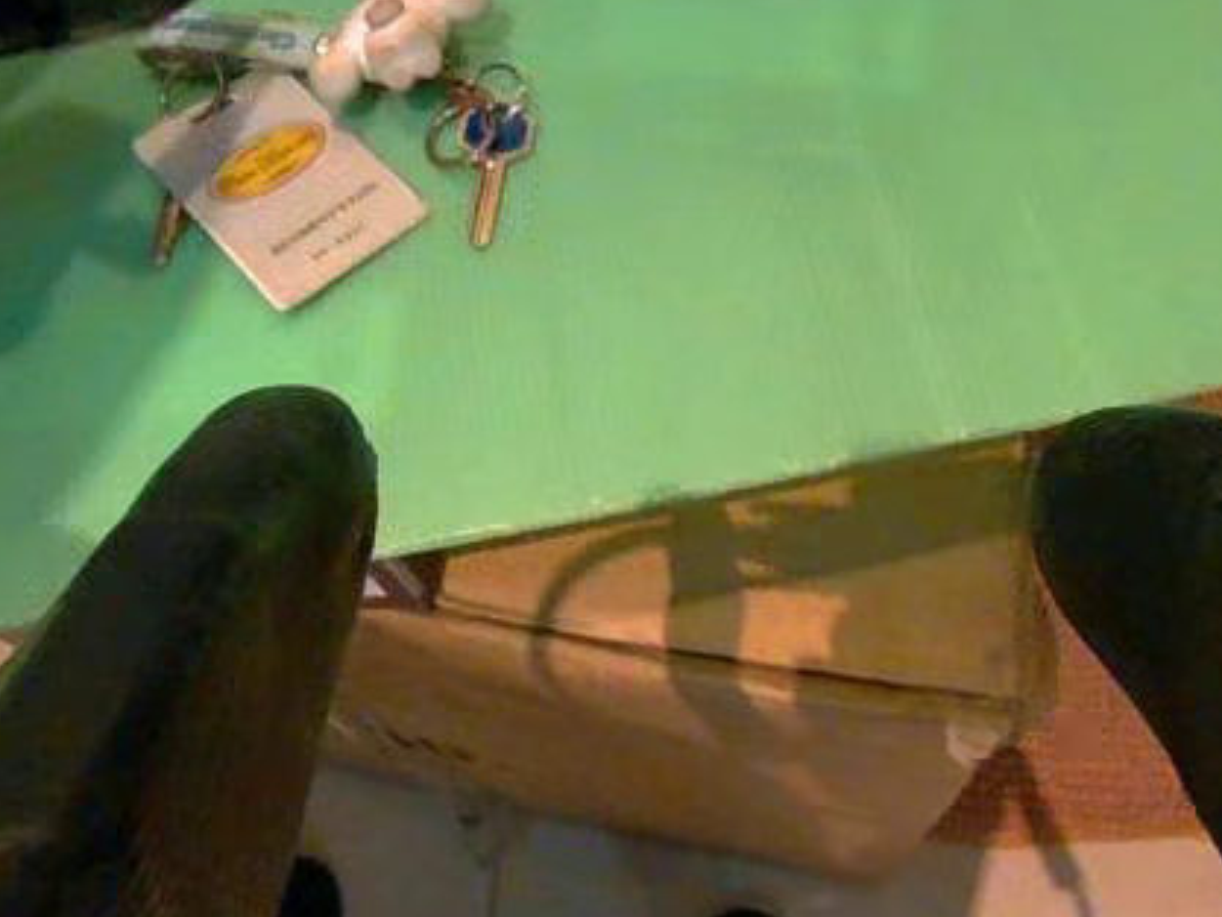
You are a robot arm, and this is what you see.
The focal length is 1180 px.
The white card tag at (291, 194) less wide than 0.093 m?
Yes.
